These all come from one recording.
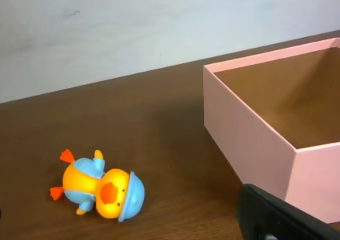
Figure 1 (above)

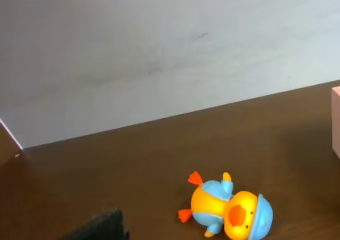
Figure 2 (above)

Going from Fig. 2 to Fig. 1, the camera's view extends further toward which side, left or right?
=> right
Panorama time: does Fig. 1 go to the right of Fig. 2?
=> yes
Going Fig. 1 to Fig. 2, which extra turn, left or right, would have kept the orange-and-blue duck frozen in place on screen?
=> right
